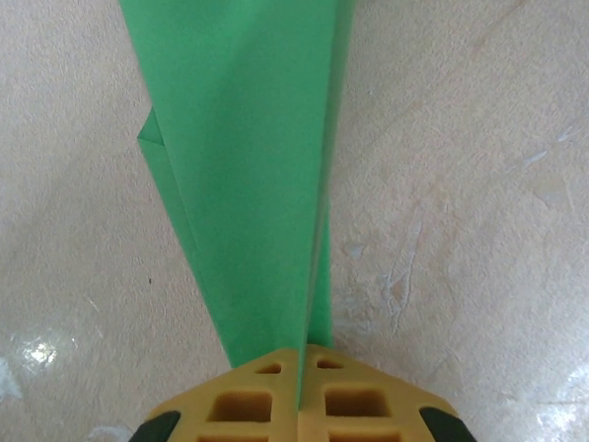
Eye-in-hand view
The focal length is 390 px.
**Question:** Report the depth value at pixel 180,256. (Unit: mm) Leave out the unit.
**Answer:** 107

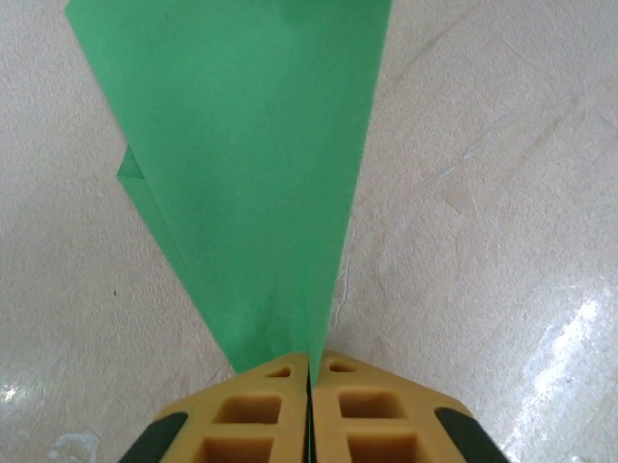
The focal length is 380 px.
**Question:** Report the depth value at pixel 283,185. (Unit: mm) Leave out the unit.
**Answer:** 114

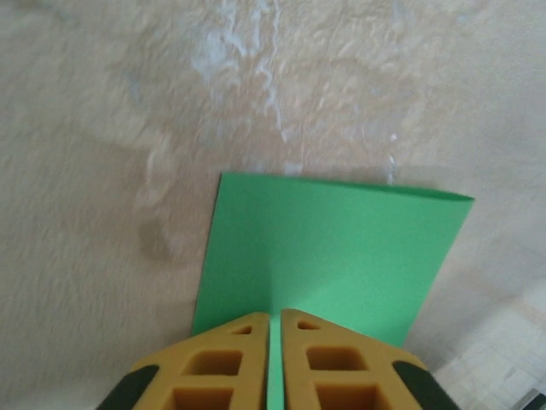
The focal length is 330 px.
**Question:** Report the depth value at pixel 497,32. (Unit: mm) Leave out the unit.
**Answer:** 103

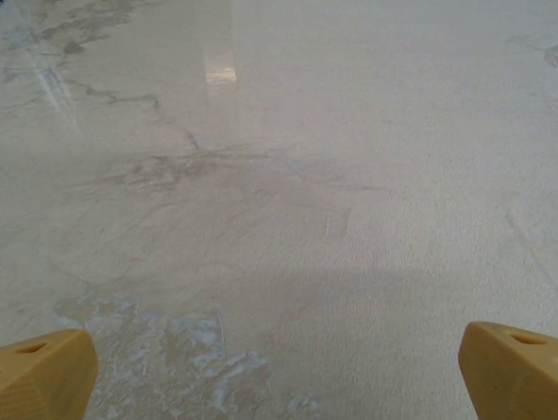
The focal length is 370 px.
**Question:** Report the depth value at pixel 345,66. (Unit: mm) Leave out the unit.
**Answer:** 266

